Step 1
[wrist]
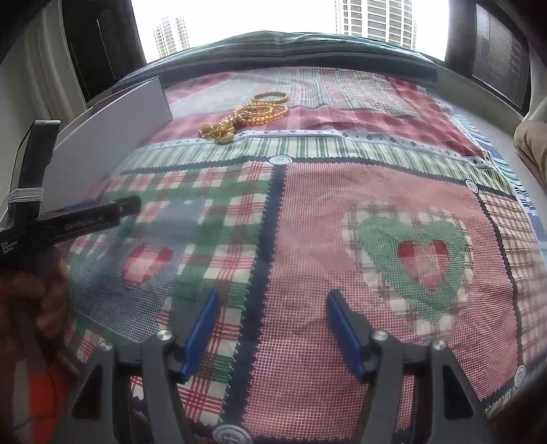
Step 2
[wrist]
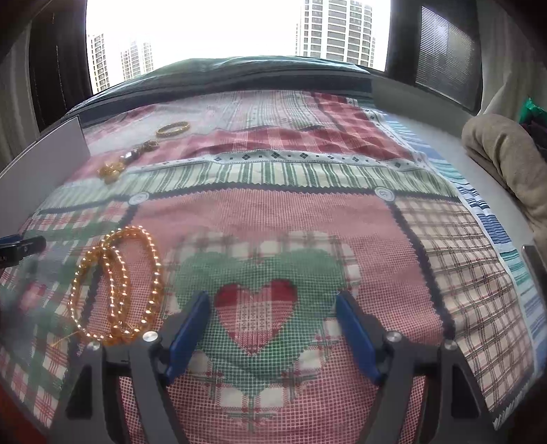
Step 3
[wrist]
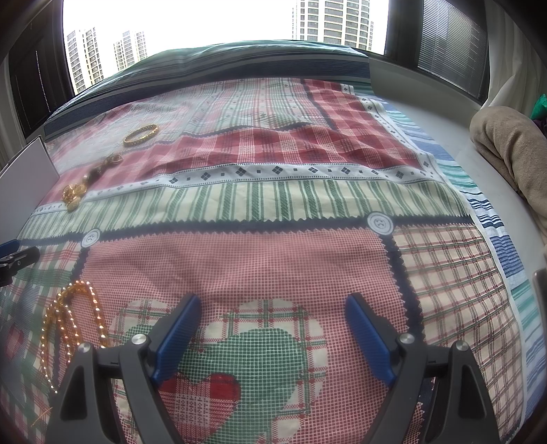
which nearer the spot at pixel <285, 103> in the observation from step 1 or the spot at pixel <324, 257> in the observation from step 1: the spot at pixel <324, 257> in the observation from step 1
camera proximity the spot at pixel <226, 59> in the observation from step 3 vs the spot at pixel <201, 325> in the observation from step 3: the spot at pixel <201, 325> in the observation from step 3
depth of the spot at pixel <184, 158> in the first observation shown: 9.4 in
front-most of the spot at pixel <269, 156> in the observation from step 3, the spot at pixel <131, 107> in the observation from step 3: the spot at pixel <269, 156> in the observation from step 3
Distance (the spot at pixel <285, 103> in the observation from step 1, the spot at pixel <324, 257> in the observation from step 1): 11.7 in
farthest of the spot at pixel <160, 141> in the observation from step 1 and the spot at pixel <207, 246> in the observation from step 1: the spot at pixel <160, 141> in the observation from step 1
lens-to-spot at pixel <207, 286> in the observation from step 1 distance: 5.1 in
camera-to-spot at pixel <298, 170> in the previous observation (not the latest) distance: 8.4 in
